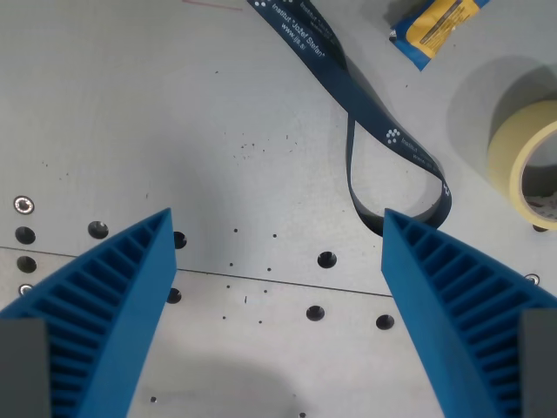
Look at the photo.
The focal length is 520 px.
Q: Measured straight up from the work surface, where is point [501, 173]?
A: It's 31mm up.
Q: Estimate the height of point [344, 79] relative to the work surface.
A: It's 19mm up.
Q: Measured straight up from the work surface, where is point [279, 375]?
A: Its height is 0mm.
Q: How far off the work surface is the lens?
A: The camera is at 429mm.
